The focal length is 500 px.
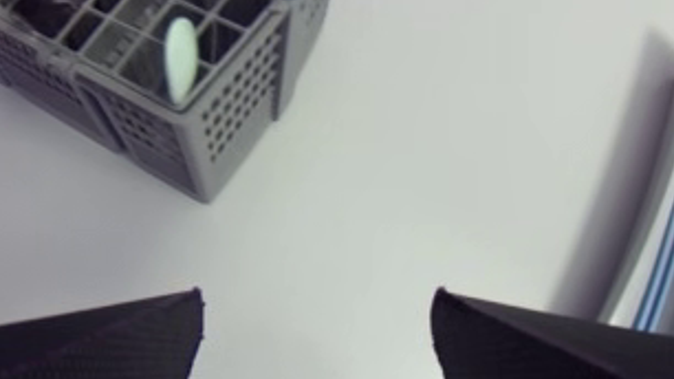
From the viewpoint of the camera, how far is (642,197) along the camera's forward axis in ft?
1.049

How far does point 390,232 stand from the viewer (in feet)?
0.930

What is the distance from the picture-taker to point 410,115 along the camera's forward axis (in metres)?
0.309

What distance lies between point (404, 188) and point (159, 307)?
218mm

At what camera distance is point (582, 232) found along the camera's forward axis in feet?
0.993

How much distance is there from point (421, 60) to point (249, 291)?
0.185 m

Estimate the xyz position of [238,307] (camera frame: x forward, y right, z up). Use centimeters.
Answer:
(25.8, -5.2, -6.3)

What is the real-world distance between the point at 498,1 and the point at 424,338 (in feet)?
0.831

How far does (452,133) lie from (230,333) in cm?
17.9

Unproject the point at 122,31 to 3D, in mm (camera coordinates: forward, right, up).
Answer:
(172, -82, 60)

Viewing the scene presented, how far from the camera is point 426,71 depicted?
32.0cm

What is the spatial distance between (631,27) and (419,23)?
20.9 cm

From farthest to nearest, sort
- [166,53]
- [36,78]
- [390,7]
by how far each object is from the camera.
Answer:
[390,7] → [36,78] → [166,53]

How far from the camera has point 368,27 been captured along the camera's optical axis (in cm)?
32.5

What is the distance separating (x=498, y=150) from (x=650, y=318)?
0.526 ft

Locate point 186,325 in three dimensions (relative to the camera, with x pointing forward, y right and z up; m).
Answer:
(0.101, -0.032, -0.029)

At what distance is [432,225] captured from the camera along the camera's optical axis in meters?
0.288

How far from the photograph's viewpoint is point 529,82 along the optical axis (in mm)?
332

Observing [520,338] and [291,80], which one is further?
[291,80]

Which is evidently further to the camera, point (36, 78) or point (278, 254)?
point (278, 254)

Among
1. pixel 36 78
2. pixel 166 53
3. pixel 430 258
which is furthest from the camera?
pixel 430 258

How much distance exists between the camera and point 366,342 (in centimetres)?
26.2

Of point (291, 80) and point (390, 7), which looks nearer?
point (291, 80)
